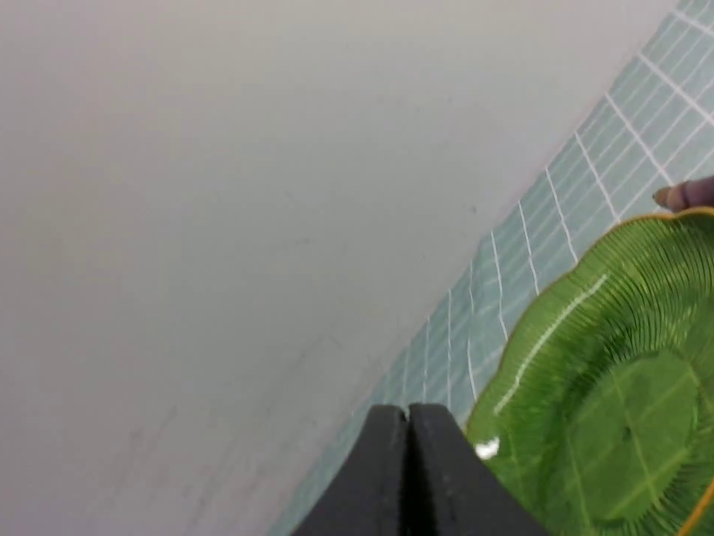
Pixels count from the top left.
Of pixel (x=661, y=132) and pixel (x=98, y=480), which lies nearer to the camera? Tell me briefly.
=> Pixel (x=661, y=132), I think.
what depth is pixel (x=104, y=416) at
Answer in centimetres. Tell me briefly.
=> 102.2 centimetres from the camera.
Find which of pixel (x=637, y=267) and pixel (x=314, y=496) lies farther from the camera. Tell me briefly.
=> Pixel (x=314, y=496).
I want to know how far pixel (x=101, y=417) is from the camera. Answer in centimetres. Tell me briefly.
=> Estimated at 102.5 centimetres.
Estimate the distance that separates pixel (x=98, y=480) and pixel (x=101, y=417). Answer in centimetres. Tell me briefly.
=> It's about 13.9 centimetres.
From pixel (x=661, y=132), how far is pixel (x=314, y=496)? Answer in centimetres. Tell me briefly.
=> It's about 65.5 centimetres.
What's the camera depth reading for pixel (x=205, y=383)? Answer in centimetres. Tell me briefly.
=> Around 97.9 centimetres.
